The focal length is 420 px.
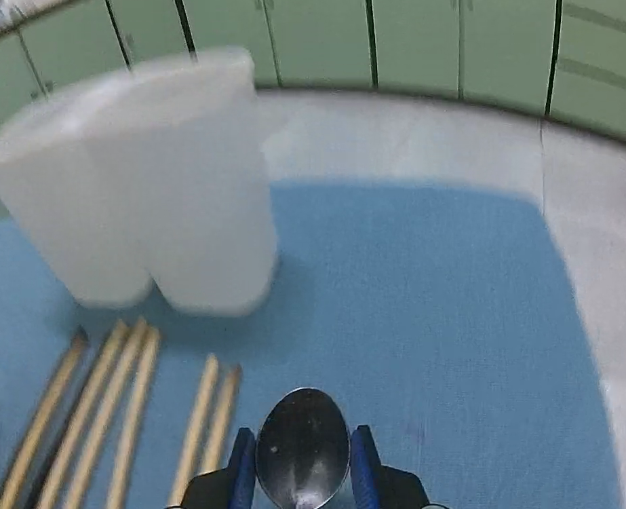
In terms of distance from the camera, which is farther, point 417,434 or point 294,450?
point 417,434

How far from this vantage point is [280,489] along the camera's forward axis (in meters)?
0.10

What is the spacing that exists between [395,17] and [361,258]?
1574 millimetres

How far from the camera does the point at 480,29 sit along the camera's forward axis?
1.34 metres

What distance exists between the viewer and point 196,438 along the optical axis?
0.17 m

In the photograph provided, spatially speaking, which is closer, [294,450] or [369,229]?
[294,450]

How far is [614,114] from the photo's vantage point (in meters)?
1.27

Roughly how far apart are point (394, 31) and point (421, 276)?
1594 millimetres

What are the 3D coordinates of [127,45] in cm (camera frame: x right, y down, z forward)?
(-77.9, -94.8, 153.0)

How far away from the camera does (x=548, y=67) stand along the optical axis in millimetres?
1310

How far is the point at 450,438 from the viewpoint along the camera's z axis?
0.538 ft

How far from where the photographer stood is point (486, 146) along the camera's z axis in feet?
4.40

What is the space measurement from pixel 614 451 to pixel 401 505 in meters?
0.15

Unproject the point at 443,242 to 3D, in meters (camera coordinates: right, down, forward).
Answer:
(0.083, -0.009, 0.259)

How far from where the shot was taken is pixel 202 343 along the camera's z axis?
0.22 meters

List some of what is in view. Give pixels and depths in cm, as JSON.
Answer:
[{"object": "metal spoon", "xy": [303, 461], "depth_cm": 10.8}, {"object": "holder", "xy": [140, 189], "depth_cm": 16.9}, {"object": "chopsticks", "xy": [127, 441], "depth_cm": 17.6}]

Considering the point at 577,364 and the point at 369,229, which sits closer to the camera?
the point at 577,364

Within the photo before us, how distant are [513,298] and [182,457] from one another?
19.5 centimetres
